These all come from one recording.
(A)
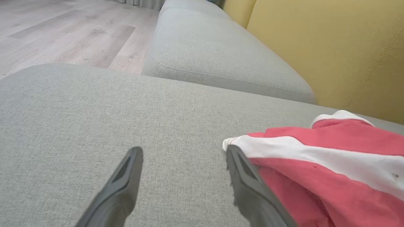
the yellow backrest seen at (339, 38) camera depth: 29 in
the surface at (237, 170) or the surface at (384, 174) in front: The surface at (237, 170)
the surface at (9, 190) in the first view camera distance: 6 in
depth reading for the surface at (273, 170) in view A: 9 in
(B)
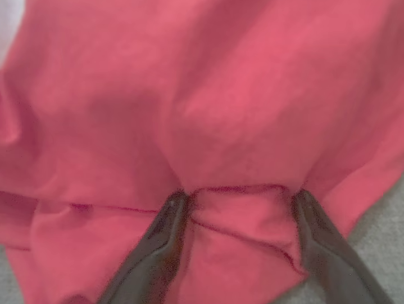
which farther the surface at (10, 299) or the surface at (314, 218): The surface at (10, 299)
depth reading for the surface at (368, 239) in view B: 3 in
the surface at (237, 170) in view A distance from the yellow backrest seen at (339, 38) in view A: 32 in
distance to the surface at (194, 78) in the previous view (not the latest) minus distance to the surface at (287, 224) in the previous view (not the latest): 22 in
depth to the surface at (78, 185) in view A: 7 in
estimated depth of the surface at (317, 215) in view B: 3 in
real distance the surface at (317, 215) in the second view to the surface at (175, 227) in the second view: 2 in
